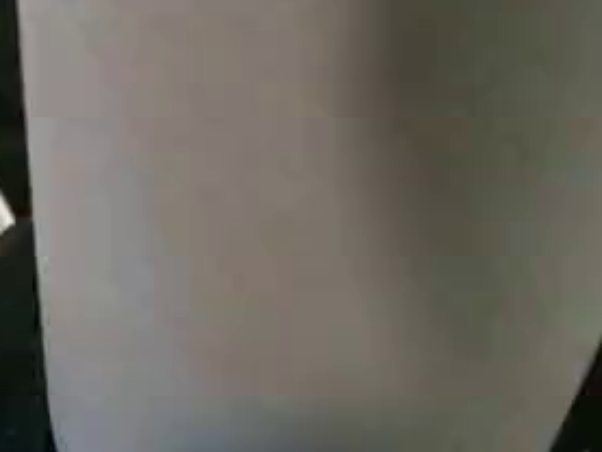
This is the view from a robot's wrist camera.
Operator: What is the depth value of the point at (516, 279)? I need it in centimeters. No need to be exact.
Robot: Its depth is about 5 centimeters.
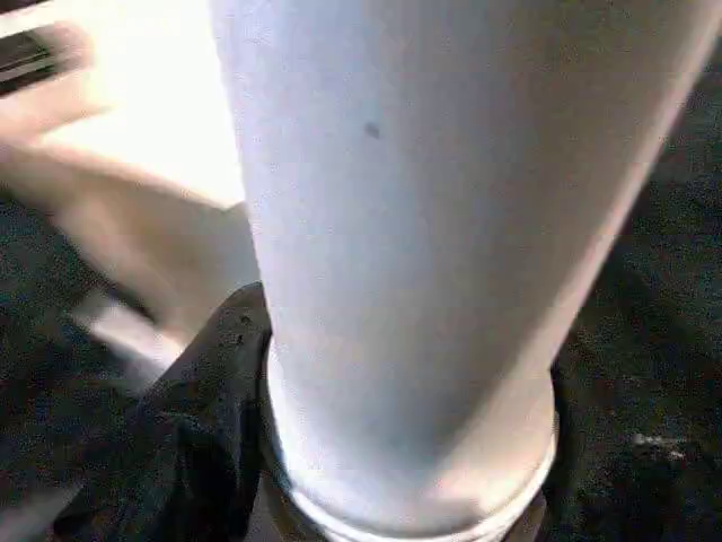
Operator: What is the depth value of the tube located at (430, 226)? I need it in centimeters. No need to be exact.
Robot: Its depth is about 4 centimeters.
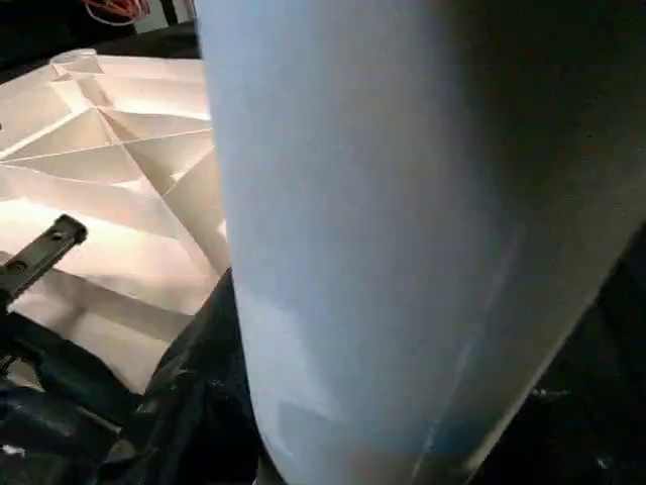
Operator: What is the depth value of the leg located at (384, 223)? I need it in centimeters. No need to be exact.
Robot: Its depth is about 4 centimeters.
